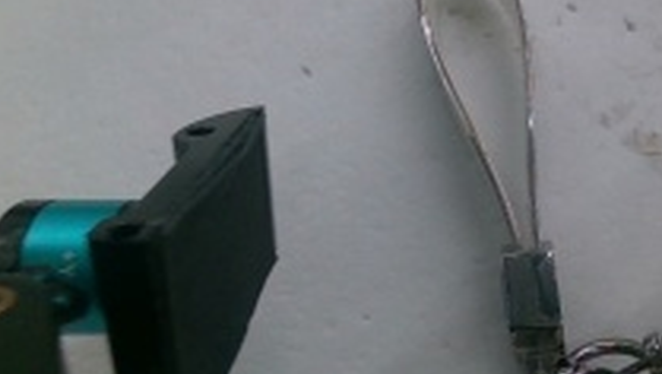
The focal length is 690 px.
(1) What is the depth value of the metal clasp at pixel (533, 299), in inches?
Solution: about 4 in
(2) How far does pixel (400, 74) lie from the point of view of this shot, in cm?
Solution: about 15 cm
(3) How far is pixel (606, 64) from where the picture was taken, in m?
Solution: about 0.14 m
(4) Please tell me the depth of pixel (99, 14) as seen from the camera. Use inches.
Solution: about 6 in
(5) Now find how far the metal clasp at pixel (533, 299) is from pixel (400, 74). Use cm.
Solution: about 6 cm
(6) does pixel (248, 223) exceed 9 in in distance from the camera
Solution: no
